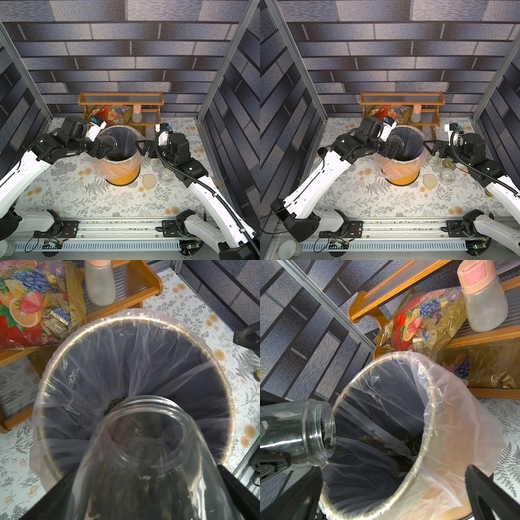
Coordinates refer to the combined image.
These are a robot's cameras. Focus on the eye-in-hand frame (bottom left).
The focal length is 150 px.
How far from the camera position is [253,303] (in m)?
0.51

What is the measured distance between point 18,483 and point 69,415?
0.30 m

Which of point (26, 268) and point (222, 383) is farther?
point (26, 268)

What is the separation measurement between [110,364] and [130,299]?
20.4cm

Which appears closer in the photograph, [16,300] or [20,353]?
[16,300]

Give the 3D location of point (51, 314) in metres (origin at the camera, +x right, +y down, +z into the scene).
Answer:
(-0.136, -0.125, 0.273)

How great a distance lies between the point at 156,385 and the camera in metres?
0.32

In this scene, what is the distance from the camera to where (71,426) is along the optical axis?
19.0cm

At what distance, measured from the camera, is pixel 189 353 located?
21.2 centimetres

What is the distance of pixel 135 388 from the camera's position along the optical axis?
321 mm

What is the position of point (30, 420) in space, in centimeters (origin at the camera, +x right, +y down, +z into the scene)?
(-25.2, 7.3, 40.7)

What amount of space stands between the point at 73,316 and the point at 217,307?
2.191 feet

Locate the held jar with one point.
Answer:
(145, 451)

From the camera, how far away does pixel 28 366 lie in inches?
17.82

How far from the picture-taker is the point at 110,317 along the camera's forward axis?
198 millimetres

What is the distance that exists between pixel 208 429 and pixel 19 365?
504 mm

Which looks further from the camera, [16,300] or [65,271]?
[65,271]

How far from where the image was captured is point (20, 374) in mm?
444
